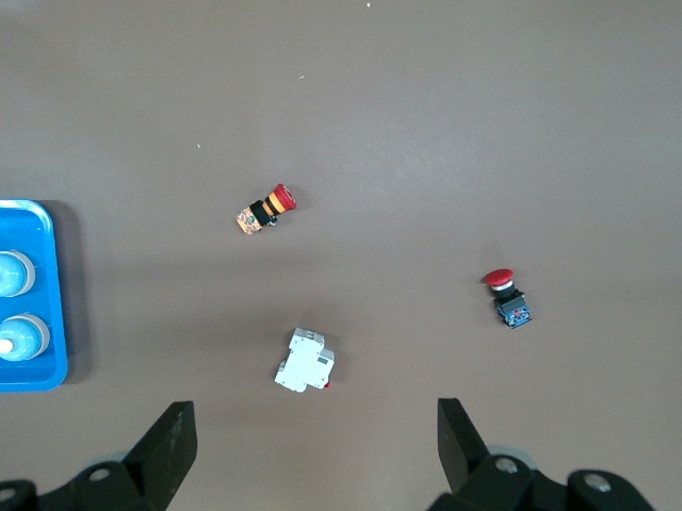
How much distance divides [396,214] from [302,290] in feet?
0.559

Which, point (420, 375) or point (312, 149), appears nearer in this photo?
point (312, 149)

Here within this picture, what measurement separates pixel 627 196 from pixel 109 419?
81.8cm

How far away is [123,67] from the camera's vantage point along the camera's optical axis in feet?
1.778

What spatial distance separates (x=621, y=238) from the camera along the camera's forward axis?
58.5 cm

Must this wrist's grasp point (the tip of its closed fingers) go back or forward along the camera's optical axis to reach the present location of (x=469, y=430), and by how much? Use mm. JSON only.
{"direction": "back", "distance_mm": 41}

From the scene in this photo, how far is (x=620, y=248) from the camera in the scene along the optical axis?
23.09 inches

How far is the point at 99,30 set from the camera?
53.5 centimetres

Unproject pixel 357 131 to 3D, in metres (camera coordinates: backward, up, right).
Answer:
(-0.559, 0.171, 0.019)

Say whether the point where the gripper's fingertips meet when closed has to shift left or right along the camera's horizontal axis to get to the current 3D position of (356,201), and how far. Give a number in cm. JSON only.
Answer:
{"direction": "right", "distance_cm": 2.9}

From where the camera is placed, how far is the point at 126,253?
0.575m

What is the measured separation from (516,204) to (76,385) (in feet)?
2.252

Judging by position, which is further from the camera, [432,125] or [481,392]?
[481,392]

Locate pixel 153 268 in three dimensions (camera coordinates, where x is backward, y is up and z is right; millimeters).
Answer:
(-578, -16, -267)

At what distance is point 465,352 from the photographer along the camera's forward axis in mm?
604

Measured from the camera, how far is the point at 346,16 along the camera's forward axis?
538mm

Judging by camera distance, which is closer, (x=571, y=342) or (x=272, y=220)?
(x=272, y=220)

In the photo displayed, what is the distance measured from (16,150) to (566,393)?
85.5 cm

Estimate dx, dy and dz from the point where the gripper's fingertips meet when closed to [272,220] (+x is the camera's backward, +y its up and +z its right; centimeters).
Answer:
(-38.5, 10.8, -8.4)

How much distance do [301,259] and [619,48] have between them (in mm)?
518

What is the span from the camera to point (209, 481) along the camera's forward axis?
62.3 centimetres

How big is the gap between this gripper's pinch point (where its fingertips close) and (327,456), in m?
0.517

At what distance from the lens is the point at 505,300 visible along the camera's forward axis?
568 mm

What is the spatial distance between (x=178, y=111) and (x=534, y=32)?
0.488 m

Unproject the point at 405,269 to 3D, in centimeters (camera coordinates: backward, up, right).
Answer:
(-58.6, -1.8, 8.8)
